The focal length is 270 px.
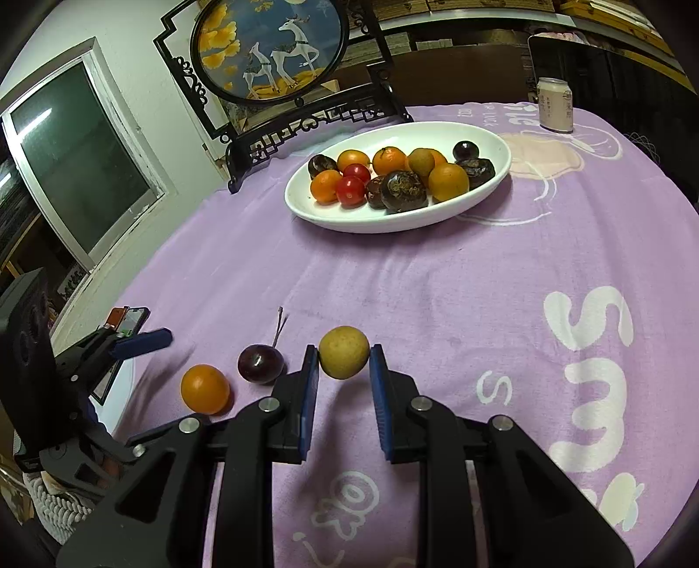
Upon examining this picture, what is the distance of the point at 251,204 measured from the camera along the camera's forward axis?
38.4cm

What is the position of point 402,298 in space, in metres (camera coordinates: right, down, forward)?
(0.038, 0.009, 0.182)

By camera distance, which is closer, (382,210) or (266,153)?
(382,210)

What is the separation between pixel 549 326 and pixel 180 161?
1528 mm

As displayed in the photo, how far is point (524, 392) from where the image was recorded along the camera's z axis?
0.110 metres

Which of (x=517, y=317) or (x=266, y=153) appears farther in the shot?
(x=266, y=153)

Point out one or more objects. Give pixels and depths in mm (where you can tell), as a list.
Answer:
- drink can (555,110)
- purple cloth (437,284): 179 mm
- black-framed deer screen (280,48)
- small yellow-brown fruit (343,352): 117 mm
- white oval dish (489,144): 245 mm
- cherry (260,364): 158 mm

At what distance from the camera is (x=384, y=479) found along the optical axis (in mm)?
108

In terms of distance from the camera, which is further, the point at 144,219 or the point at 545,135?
the point at 144,219

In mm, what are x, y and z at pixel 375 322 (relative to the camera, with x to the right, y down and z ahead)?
(19, 24, 176)

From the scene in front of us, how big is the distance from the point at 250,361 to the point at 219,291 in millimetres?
135

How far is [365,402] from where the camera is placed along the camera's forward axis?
0.463ft

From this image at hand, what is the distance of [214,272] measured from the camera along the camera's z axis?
0.967ft

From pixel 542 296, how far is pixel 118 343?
310mm

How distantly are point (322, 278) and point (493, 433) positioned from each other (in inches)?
7.05

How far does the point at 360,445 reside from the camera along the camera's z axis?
4.90 inches

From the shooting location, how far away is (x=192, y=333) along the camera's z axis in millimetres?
233

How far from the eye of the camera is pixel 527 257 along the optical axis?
6.48 inches
